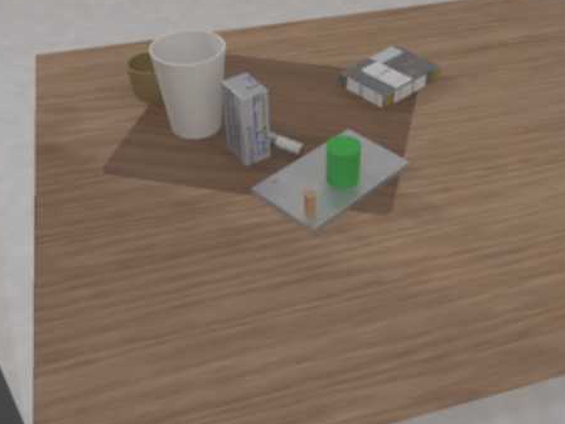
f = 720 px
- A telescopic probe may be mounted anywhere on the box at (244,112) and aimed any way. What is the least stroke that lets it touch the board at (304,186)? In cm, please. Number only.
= 3.6
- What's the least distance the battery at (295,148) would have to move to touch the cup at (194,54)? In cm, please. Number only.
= 6.7
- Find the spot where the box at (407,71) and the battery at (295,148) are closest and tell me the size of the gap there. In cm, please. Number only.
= 14.2
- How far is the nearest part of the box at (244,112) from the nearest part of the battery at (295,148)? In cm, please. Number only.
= 0.8
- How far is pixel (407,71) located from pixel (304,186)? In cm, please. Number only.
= 27.8
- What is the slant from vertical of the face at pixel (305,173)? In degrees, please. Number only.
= 90
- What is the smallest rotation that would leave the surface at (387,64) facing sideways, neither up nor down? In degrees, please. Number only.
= 90
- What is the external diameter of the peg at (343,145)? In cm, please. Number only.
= 4.0
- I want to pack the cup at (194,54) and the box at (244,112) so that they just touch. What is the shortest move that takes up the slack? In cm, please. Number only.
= 2.4
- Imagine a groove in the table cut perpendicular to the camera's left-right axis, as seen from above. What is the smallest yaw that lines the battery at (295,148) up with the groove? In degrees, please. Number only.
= 55
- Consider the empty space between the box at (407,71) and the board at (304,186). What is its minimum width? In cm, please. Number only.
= 7.8
